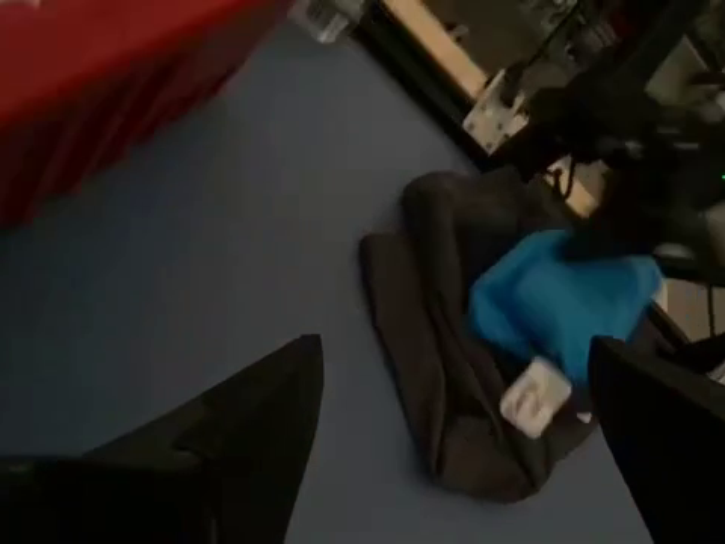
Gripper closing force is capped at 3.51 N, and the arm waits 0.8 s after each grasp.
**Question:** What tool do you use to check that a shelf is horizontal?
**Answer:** A spirit level

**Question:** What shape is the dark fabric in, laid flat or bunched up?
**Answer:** It's bunched up into an irregular, folded heap.

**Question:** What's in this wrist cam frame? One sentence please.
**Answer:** A dim, blurry view of a grey-blue surface with crumpled dark and bright blue fabric, a red ribbed object in the top left corner, and dark gripper fingers at the bottom.

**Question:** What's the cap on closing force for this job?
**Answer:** 3.51 N

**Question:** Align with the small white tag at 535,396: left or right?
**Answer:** right

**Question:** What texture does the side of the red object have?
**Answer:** Vertical ribs

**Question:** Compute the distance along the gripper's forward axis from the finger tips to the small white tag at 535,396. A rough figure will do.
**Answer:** 22 cm

